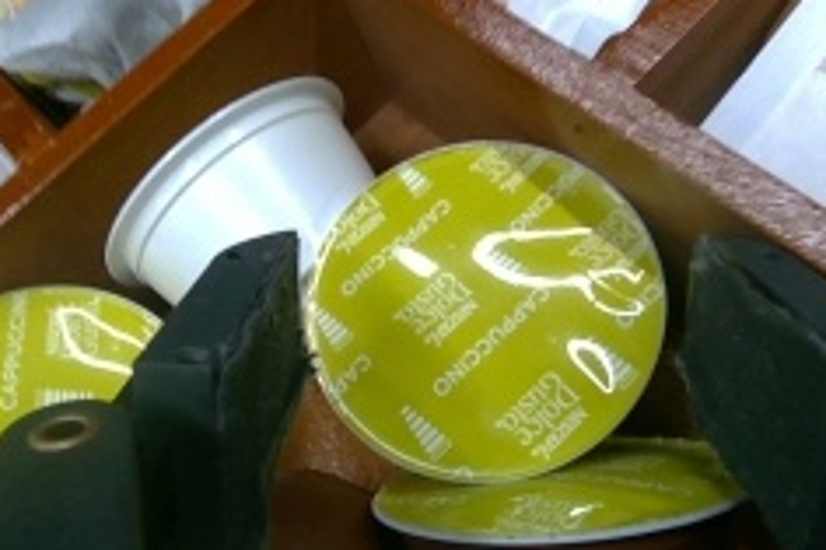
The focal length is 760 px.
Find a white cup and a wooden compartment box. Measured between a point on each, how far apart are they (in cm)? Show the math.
White cup: pixel (264, 173), depth ≈ 12.0 cm
Wooden compartment box: pixel (344, 12), depth ≈ 14.8 cm
Difference in the image plane ≈ 3.5 cm
Depth difference = 14.8 − 12.0 = 2.8 cm
Straight-line distance = √(difference in the image plane² + depth difference²) = √(3.5² + 2.8²) = 4.5 cm
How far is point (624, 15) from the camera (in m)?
0.129
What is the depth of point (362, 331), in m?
0.114
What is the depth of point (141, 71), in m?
0.131
